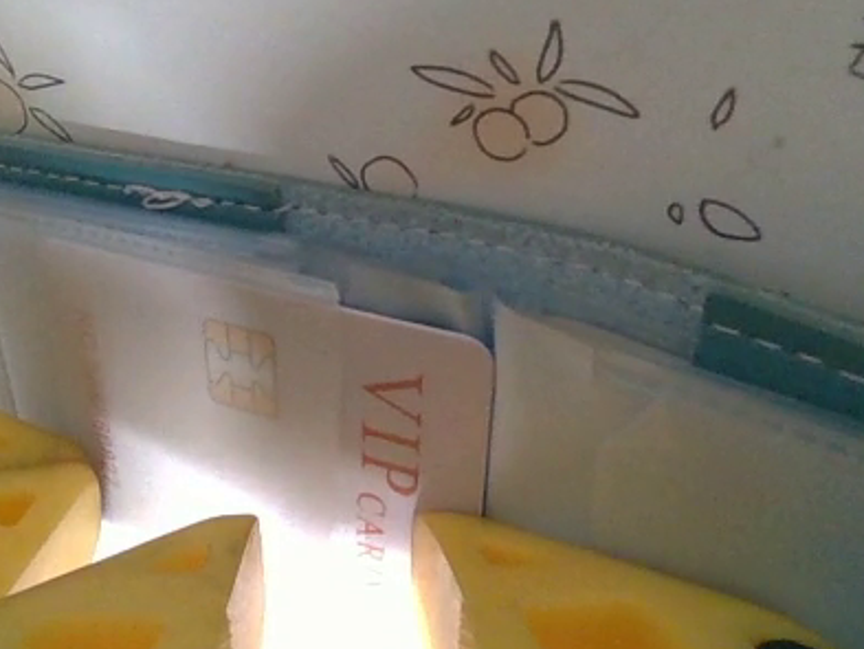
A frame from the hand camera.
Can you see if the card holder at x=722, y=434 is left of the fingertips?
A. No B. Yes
A
